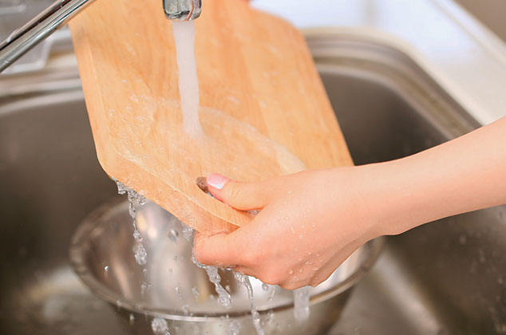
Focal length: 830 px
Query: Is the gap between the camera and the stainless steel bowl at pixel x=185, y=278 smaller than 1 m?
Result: Yes
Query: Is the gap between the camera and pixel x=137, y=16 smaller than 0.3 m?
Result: No
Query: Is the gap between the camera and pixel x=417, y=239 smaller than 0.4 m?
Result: No
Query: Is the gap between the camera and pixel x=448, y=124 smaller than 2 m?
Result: Yes
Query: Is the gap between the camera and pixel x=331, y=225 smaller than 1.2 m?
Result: Yes
